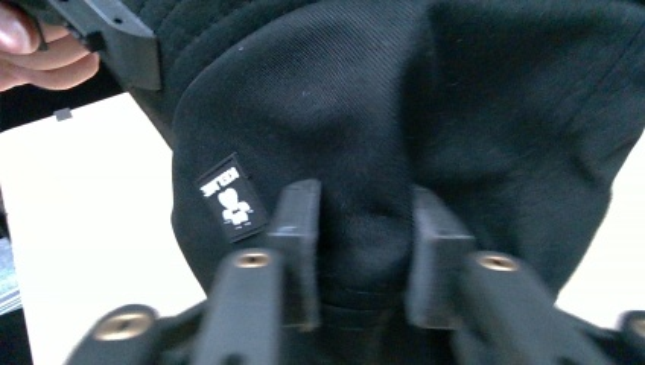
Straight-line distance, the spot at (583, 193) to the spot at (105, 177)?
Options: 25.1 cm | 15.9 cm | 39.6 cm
39.6 cm
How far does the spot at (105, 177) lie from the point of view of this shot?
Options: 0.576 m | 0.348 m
0.348 m
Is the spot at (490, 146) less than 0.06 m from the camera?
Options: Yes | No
No
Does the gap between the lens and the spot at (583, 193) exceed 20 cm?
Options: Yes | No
No
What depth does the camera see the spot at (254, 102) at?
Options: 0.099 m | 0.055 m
0.099 m
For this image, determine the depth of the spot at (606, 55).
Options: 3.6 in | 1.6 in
3.6 in
